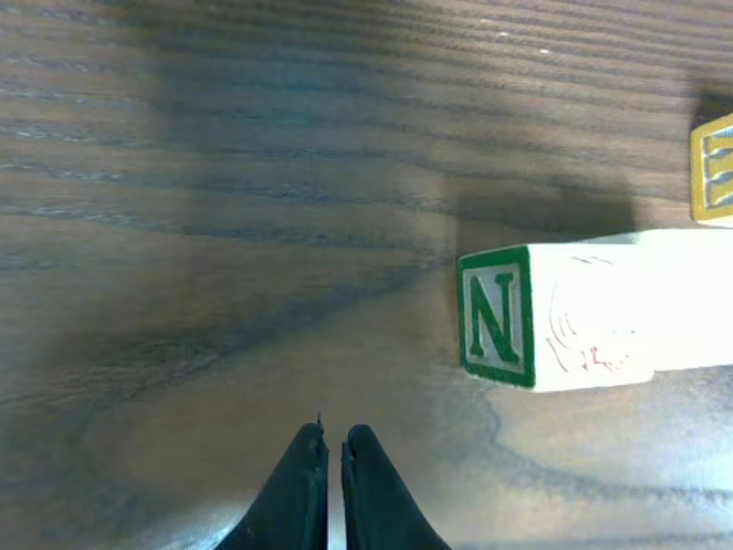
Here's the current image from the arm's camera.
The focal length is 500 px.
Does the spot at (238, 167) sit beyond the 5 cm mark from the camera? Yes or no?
Yes
